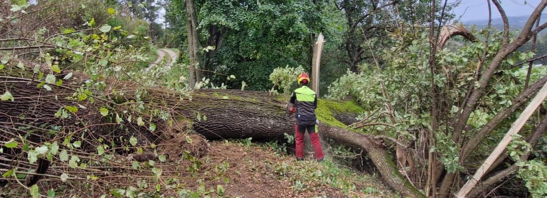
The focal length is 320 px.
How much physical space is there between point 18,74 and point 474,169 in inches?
247

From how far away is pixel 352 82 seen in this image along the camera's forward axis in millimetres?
8747

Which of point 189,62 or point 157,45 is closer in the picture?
point 157,45

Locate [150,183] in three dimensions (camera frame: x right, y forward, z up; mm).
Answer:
(-1310, 3385, -898)

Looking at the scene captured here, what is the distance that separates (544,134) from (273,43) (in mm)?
8403

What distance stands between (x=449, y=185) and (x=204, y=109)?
4155 millimetres

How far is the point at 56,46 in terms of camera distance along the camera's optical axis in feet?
8.61

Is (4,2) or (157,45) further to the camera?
(157,45)

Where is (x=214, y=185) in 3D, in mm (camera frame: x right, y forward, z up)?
(-702, 3750, -1026)

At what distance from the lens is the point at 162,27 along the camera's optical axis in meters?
21.6

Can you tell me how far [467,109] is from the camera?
14.9ft

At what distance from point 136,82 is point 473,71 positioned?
4555 mm

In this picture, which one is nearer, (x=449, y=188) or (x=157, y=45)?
(x=449, y=188)

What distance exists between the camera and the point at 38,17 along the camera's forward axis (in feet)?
22.2

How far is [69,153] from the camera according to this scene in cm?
294

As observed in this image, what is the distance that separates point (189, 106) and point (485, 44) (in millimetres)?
4691

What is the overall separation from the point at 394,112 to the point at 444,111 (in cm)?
80

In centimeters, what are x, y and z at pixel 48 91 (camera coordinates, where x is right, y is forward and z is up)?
(-258, 367, 8)

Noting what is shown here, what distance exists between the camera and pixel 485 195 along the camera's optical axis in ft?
14.8

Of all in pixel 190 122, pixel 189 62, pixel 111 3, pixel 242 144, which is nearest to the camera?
pixel 190 122

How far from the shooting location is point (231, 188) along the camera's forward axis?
3815 mm

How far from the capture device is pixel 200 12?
33.2ft

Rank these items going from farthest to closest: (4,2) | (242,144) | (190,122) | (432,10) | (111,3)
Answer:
(111,3)
(242,144)
(190,122)
(432,10)
(4,2)
